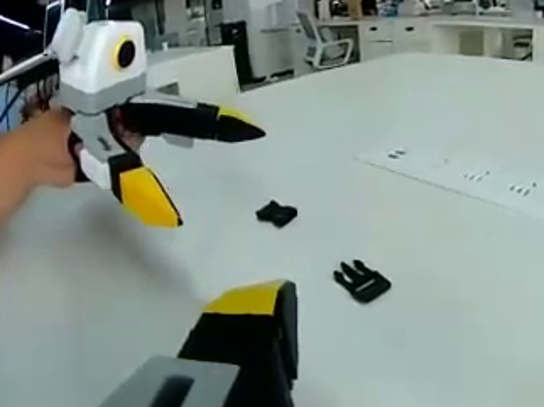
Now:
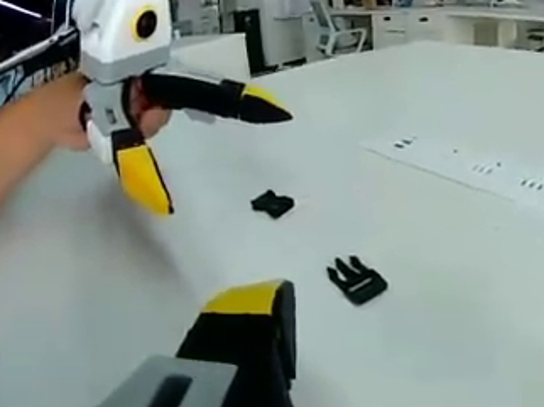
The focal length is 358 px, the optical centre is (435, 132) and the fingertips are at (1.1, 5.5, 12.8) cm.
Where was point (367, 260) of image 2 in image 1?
[370, 263]
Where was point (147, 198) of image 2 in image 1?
[154, 213]
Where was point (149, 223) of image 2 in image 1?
[156, 237]
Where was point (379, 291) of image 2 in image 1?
[383, 290]
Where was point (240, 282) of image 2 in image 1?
[242, 284]
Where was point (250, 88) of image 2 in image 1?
[226, 109]
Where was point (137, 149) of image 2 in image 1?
[137, 170]
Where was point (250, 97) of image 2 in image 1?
[227, 117]
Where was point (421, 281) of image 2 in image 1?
[421, 283]
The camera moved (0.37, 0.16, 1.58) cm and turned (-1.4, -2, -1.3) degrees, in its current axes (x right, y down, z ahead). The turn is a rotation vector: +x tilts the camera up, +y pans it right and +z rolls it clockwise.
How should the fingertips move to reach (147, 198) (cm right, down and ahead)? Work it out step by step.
Match in image 1: (154, 213)
Lens distortion: too large to triangulate
Estimated depth ≈ 14.1 cm
Right of the camera ≈ -15.2 cm
Down from the camera ≈ 3.5 cm
Offset = (right, down, depth) - fingertips = (-15.2, 3.5, 14.1) - (1.1, 5.5, 12.8) = (-16.3, -2.0, 1.3) cm
Between the fingers? no
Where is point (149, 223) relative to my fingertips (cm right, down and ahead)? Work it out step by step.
Match in image 1: (156, 237)
Lens distortion: too large to triangulate
Estimated depth ≈ 19.5 cm
Right of the camera ≈ -21.2 cm
Down from the camera ≈ 6.7 cm
Offset = (right, down, depth) - fingertips = (-21.2, 6.7, 19.5) - (1.1, 5.5, 12.8) = (-22.3, 1.2, 6.7) cm
Between the fingers? no
